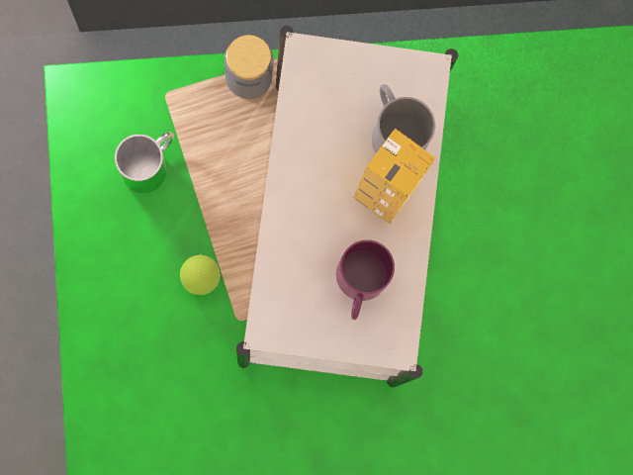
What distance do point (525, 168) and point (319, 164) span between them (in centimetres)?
50.7

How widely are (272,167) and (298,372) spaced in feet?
1.43

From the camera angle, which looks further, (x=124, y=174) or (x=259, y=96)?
(x=259, y=96)

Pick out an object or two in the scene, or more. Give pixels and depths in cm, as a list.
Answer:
- box (393,175): 173.4 cm

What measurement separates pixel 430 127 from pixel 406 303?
0.28m

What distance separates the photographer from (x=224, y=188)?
2250mm

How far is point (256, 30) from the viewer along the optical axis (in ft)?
10.01

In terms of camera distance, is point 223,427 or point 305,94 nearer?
point 305,94

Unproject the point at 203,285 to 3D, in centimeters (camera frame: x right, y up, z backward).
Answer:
(-19.8, -8.4, -216.3)

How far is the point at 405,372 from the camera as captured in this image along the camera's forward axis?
195.6cm

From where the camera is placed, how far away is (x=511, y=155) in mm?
2293

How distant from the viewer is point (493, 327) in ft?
7.34

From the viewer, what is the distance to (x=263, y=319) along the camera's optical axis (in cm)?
191.0

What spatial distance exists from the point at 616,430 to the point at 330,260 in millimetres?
667

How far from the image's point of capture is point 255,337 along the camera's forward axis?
1.91 meters

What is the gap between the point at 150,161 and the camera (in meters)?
2.25

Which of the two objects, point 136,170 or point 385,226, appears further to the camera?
point 136,170

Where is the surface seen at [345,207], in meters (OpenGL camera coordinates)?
(0.046, 0.047, -1.946)
